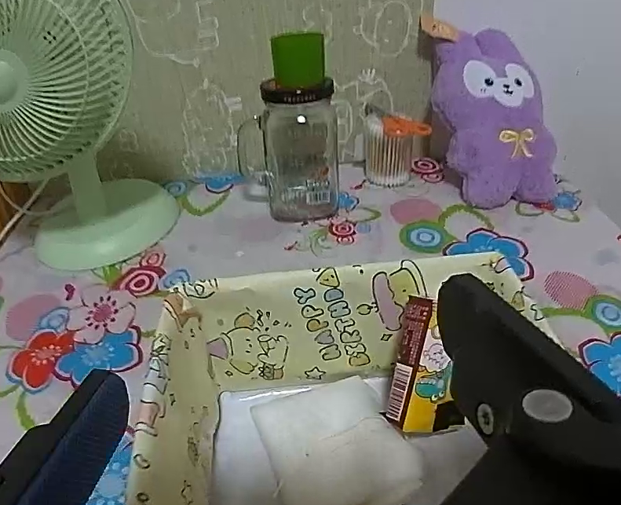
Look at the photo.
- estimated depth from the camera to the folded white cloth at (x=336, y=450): 0.237 m.
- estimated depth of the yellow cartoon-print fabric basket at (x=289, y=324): 0.273 m.
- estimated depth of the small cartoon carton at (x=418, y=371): 0.241 m.
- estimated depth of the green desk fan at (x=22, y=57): 0.292 m.
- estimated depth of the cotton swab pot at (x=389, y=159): 0.538 m.
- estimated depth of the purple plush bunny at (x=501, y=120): 0.478 m.
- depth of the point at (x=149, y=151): 0.583 m.
